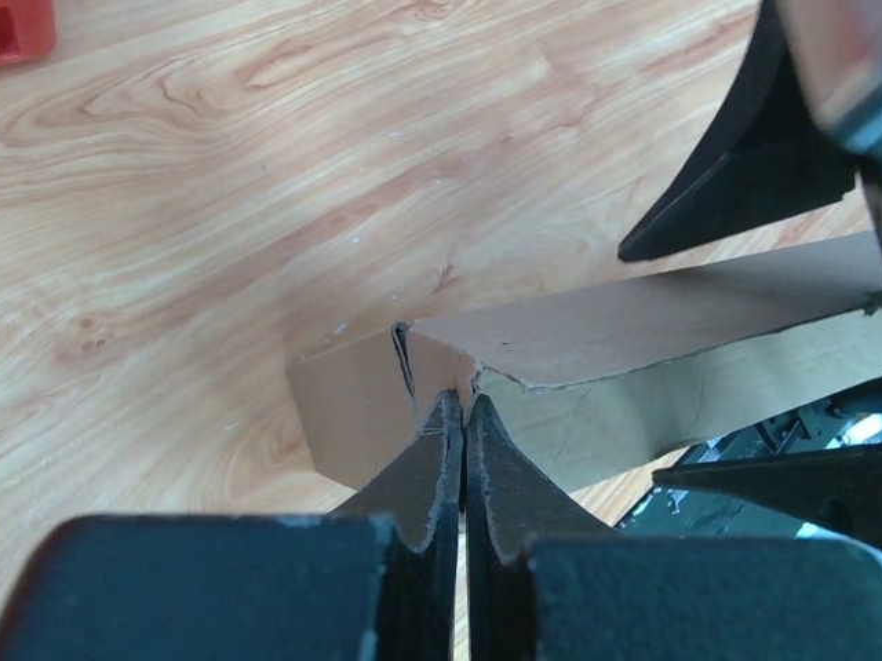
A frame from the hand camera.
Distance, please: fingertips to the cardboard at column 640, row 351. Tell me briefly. Around 4.7 centimeters, I'd say.
